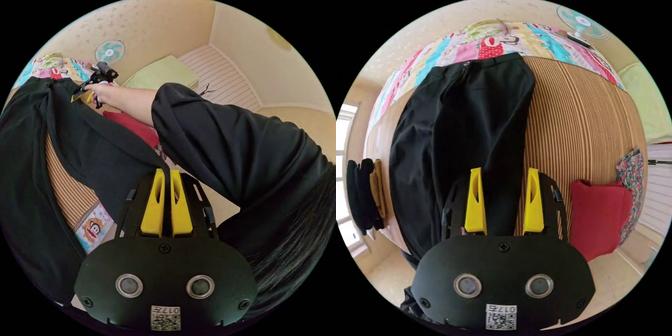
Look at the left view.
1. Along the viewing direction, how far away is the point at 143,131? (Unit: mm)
603 mm, roughly.
